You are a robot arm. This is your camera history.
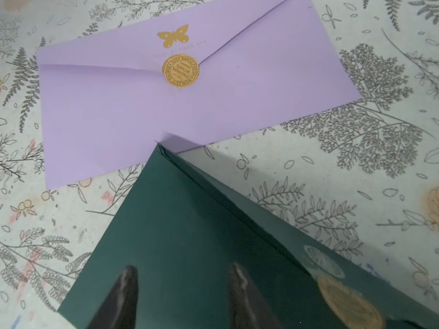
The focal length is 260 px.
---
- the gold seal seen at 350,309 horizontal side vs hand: right
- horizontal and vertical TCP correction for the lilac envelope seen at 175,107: left: 0.6 centimeters, then up: 1.9 centimeters
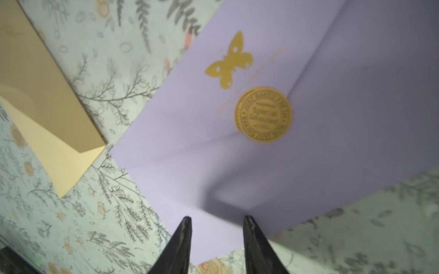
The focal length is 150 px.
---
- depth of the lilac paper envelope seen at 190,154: 10.1 centimeters
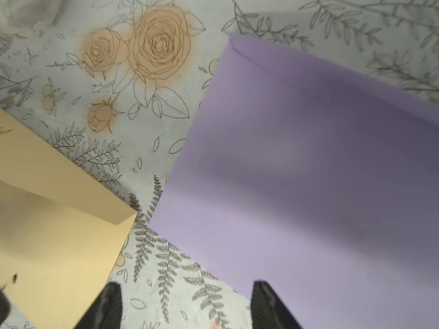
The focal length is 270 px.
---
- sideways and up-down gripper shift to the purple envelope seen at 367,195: right: 8.1 centimeters, then up: 1.4 centimeters
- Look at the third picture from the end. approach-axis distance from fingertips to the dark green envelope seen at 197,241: 5.0 centimeters
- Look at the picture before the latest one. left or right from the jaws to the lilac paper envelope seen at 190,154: left
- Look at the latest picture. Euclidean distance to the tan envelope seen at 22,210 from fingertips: 15.4 centimeters
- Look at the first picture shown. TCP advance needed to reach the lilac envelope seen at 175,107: 11.1 centimeters
